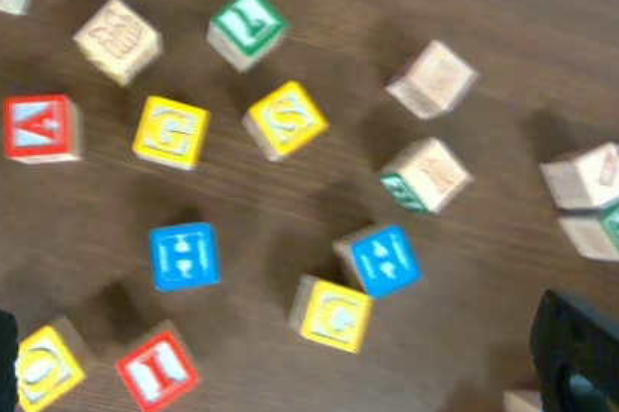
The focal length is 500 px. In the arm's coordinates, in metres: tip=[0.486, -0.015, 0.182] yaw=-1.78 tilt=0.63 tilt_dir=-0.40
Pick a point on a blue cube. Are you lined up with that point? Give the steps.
Blue cube: at (183, 244)
Spot straight below the gripper: (213, 273)
Gap right in the image ≈ -0.015 m
Gap up in the image ≈ 0.014 m
Image right, in the arm's axes = (cos(yaw), sin(yaw)) = (cos(-1.78), sin(-1.78)) = (-0.208, -0.978)
Image up, in the arm's axes = (-sin(yaw), cos(yaw)) = (0.978, -0.208)
Move = gap right × image right + gap up × image up = -0.015 × (-0.208, -0.978) + 0.014 × (0.978, -0.208) = (0.017, 0.012) m
New position = tip + move = (0.486, -0.015) + (0.017, 0.012) = (0.503, -0.003) m
Length of the move = √(0.017² + 0.012²) = 0.021 m
Lined up (within 0.02 m)? 0.021 ≥ 0.02, so no
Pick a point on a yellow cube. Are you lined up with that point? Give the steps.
Yellow cube: at (169, 140)
Spot straight below the gripper: (213, 273)
Gap right in the image ≈ -0.024 m
Gap up in the image ≈ 0.066 m
Image right, in the arm's axes = (cos(yaw), sin(yaw)) = (cos(-1.78), sin(-1.78)) = (-0.208, -0.978)
Image up, in the arm's axes = (-sin(yaw), cos(yaw)) = (0.978, -0.208)
Move = gap right × image right + gap up × image up = -0.024 × (-0.208, -0.978) + 0.066 × (0.978, -0.208) = (0.070, 0.010) m
New position = tip + move = (0.486, -0.015) + (0.070, 0.010) = (0.556, -0.005) m
Length of the move = √(0.070² + 0.010²) = 0.071 m
Lined up (within 0.02 m)? 0.071 ≥ 0.02, so no
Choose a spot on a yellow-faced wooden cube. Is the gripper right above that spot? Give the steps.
Yellow-faced wooden cube: at (330, 307)
Spot straight below the gripper: (213, 273)
Gap right in the image ≈ 0.061 m
Gap up in the image ≈ -0.018 m
Image right, in the arm's axes = (cos(yaw), sin(yaw)) = (cos(-1.78), sin(-1.78)) = (-0.208, -0.978)
Image up, in the arm's axes = (-sin(yaw), cos(yaw)) = (0.978, -0.208)
Move = gap right × image right + gap up × image up = 0.061 × (-0.208, -0.978) + (-0.018) × (0.978, -0.208) = (-0.030, -0.056) m
New position = tip + move = (0.486, -0.015) + (-0.030, -0.056) = (0.456, -0.071) m
Length of the move = √((-0.030)² + (-0.056)²) = 0.064 m
Lined up (within 0.02 m)? 0.064 ≥ 0.02, so no
